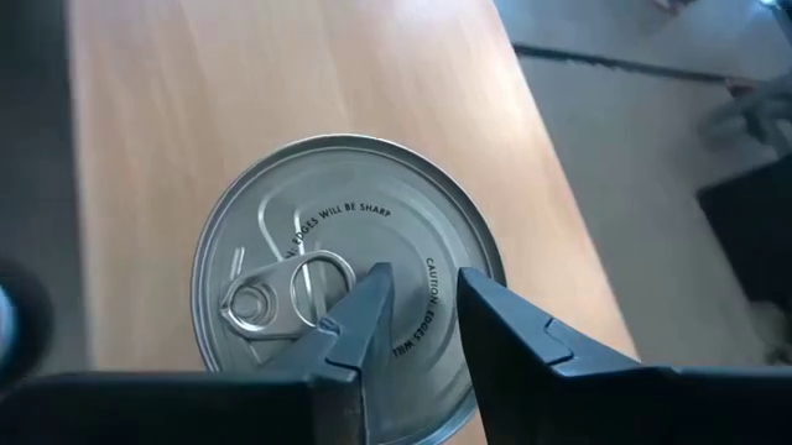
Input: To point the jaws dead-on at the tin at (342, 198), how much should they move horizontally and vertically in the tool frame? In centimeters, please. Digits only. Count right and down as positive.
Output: -2.6, -2.1
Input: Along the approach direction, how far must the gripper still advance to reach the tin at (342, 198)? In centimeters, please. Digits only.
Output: 1.7
